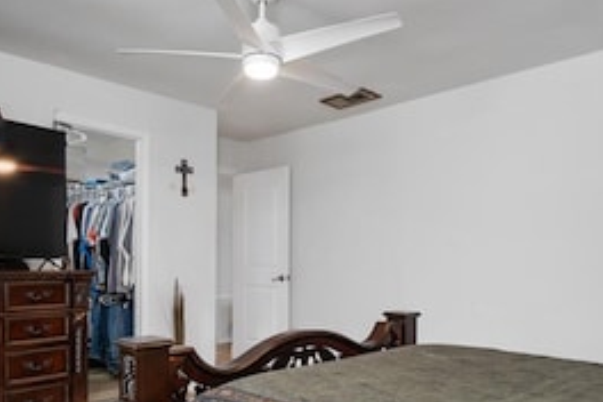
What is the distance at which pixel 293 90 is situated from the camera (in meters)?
4.13

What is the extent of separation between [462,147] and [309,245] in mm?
1712

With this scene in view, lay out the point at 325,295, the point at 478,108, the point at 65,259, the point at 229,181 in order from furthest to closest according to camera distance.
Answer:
the point at 229,181, the point at 325,295, the point at 478,108, the point at 65,259

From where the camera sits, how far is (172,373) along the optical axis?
168 centimetres

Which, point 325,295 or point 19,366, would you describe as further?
point 325,295

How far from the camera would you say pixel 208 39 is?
10.4ft

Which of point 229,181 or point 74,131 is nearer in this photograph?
point 74,131

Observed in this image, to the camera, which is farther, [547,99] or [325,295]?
[325,295]

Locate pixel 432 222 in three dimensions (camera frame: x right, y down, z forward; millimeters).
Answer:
(1009, 209, 4245)

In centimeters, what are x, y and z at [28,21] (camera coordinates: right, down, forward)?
(-151, -95, 291)

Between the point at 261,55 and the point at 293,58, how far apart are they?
18 cm

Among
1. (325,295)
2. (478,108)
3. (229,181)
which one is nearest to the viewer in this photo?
(478,108)

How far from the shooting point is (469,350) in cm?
223

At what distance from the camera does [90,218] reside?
4871 mm

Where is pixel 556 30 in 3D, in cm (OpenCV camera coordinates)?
(142, -93, 323)

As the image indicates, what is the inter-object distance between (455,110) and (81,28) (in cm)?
269

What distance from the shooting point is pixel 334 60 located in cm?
356

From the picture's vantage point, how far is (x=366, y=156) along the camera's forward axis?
476 centimetres

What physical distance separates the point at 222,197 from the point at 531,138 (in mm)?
3648

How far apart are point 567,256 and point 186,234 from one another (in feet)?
9.10

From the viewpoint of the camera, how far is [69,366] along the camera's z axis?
9.39 ft

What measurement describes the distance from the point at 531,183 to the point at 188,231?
2575 millimetres

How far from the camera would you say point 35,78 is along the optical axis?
11.3 feet
